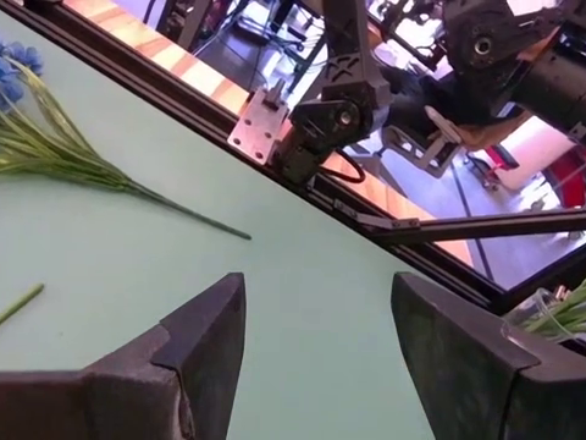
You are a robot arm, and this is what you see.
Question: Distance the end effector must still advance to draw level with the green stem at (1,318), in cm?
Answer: 10.2cm

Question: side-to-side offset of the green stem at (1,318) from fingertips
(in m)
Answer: 0.177m left

